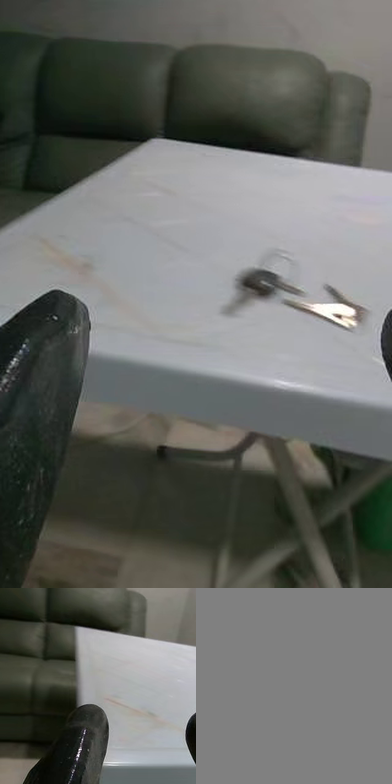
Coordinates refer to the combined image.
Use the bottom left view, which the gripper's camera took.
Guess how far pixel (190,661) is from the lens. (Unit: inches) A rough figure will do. Around 31 inches.
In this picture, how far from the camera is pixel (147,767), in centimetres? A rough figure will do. Depth: 28 centimetres.
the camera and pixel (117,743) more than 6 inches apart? Yes
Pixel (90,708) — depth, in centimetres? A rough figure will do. 10 centimetres, roughly.
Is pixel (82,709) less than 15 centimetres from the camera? Yes
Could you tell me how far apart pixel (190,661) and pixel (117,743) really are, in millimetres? It comes to 568 millimetres.
